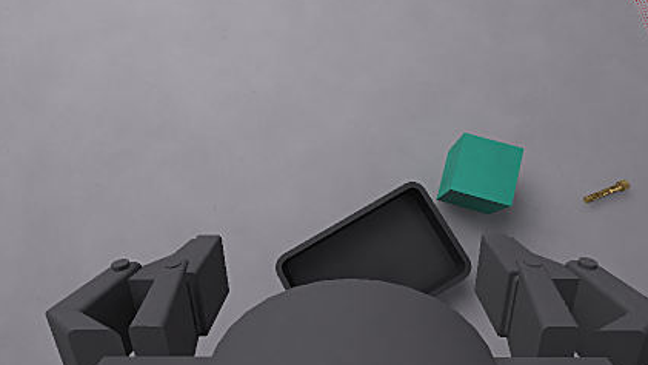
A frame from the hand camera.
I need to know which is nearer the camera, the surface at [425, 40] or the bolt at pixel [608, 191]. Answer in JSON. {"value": "bolt at pixel [608, 191]"}
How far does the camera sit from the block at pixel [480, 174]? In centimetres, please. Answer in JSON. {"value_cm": 29}
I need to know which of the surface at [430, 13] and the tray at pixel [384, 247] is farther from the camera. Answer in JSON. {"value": "surface at [430, 13]"}
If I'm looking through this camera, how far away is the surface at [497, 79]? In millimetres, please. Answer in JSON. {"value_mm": 354}
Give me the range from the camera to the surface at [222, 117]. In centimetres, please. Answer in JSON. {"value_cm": 36}
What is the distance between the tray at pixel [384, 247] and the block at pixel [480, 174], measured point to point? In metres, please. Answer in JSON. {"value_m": 0.10}
